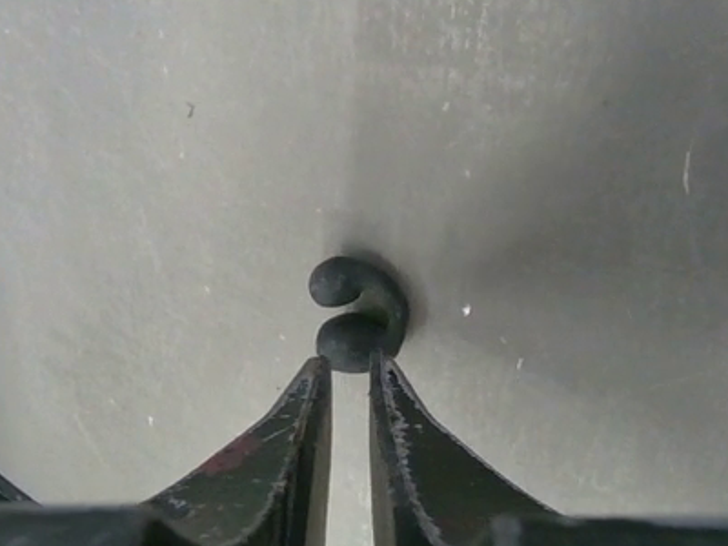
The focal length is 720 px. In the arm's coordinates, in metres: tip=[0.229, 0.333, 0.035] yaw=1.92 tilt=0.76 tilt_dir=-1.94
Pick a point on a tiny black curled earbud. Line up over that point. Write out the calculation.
Tiny black curled earbud: pixel (343, 281)
Where the gripper would land: (396, 338)
Gap right in the image ≈ -0.014 m
Gap up in the image ≈ 0.011 m
Image right, in the arm's axes = (cos(yaw), sin(yaw)) = (cos(1.92), sin(1.92)) = (-0.342, 0.940)
Image up, in the arm's axes = (-sin(yaw), cos(yaw)) = (-0.940, -0.342)
Move = gap right · image right + gap up · image up = -0.014 · (-0.342, 0.940) + 0.011 · (-0.940, -0.342) = (-0.006, -0.017) m
Target = tip + move = (0.229, 0.333) + (-0.006, -0.017) = (0.223, 0.316) m
Distance to move = √((-0.006)² + (-0.017)²) = 0.018 m
Lined up to begin with (within 0.02 m)? 0.018 < 0.02, so yes
